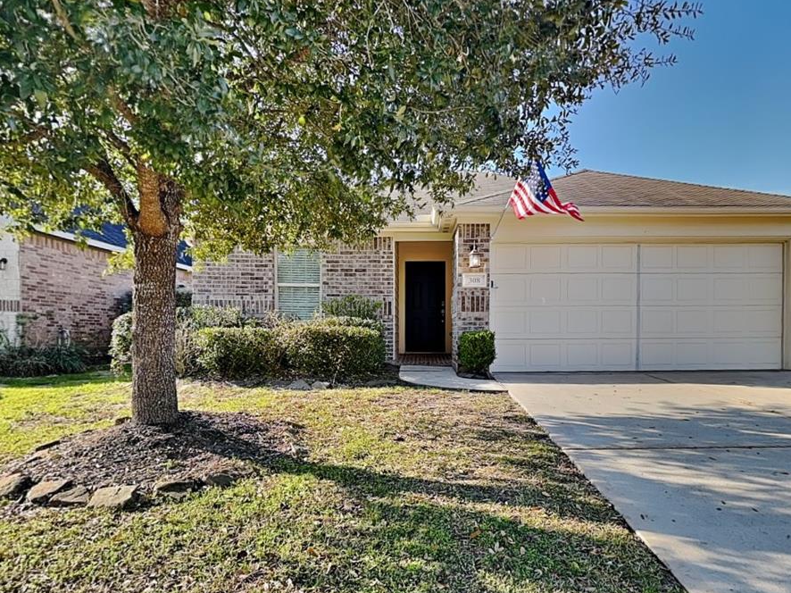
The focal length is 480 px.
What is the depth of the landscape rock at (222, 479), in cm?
354.1
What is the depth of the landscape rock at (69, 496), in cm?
319.4
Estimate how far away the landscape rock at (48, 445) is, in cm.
420.7
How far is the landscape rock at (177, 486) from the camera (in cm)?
337.1
